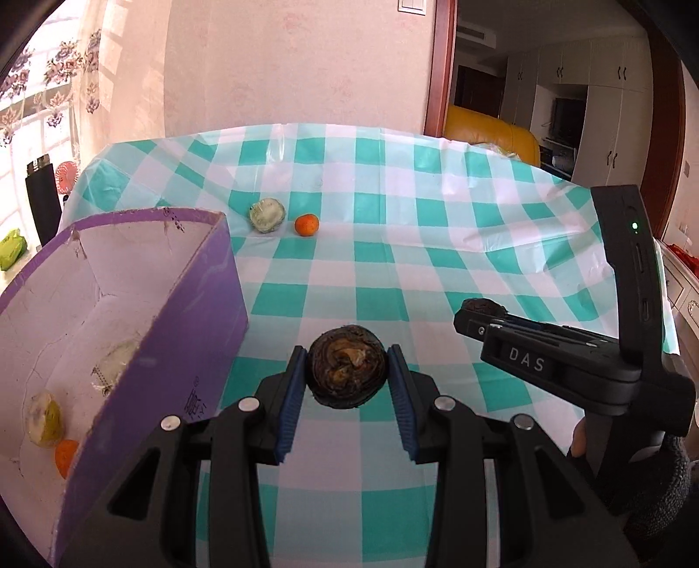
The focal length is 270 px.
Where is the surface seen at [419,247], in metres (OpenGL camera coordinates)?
(0.113, 0.065, -0.417)

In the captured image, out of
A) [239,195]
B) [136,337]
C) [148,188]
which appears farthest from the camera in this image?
[239,195]

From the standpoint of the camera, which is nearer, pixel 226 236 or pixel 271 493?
pixel 271 493

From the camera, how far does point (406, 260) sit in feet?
1.25

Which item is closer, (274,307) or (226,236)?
(226,236)

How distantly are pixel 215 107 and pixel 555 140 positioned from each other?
338.2 cm

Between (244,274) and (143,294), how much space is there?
139mm

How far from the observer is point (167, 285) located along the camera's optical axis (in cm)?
25.2

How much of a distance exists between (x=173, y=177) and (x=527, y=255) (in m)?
0.59

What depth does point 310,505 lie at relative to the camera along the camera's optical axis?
13.5cm

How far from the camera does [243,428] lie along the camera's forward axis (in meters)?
0.06

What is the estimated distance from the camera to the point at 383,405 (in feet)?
0.67

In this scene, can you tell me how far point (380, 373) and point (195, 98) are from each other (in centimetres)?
103.4

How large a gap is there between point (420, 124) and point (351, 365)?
0.87 metres

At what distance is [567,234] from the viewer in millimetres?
355

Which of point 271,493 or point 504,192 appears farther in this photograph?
point 504,192

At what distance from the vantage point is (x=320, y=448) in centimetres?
17.1

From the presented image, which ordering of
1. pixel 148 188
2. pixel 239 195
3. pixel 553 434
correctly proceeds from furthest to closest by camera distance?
pixel 239 195
pixel 148 188
pixel 553 434

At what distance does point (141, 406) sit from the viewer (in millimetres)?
87

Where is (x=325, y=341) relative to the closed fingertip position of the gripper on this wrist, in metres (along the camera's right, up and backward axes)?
(-0.010, 0.011, 0.015)

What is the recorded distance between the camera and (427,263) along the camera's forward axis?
1.245 feet

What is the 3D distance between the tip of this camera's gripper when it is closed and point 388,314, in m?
0.17

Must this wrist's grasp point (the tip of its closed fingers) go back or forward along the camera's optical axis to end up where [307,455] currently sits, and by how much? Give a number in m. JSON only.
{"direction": "forward", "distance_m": 0.035}

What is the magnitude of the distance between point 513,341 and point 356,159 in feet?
1.42

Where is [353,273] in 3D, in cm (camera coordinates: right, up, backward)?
(0.6, 1.8, -34.8)

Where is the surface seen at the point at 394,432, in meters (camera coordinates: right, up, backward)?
(0.036, -0.112, -0.185)

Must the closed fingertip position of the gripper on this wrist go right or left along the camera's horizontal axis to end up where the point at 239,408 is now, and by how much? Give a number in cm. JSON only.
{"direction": "left", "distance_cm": 3.3}
